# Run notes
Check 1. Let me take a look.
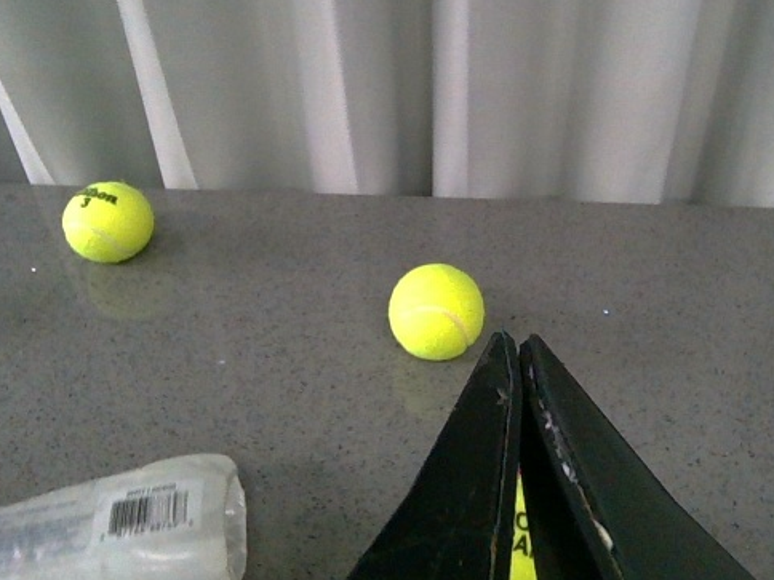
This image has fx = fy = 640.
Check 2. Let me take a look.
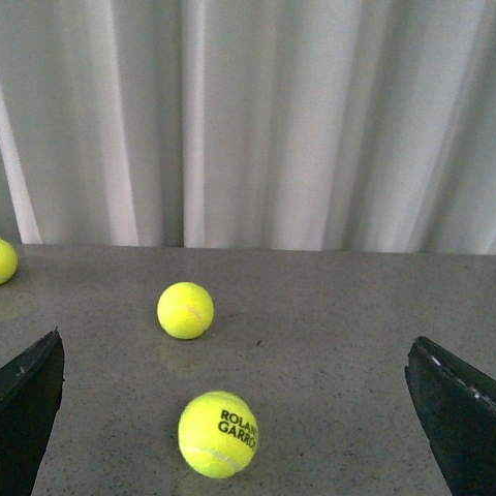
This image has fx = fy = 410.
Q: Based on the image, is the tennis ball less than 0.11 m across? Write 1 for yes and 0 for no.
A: 1
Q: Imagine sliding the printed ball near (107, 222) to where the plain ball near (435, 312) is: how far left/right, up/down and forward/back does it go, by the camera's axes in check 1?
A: right 0.274 m / down 0.058 m / back 0.096 m
